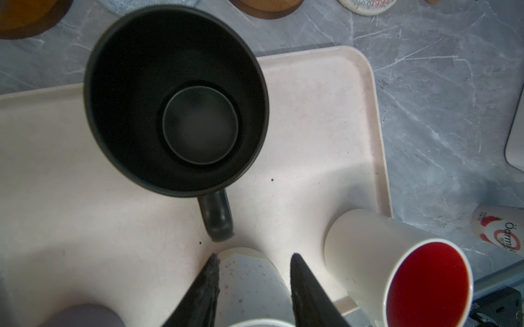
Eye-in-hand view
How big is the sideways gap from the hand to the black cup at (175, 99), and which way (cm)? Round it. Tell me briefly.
Probably 7 cm to the left.
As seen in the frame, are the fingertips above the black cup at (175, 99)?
No.
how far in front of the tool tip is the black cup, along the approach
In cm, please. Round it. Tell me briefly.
About 11 cm, forward only.
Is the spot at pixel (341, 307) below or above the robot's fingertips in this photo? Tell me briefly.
The spot at pixel (341, 307) appears below the robot's fingertips in the photo.
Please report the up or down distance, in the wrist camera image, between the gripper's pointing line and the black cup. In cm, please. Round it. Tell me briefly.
Roughly 6 cm up.
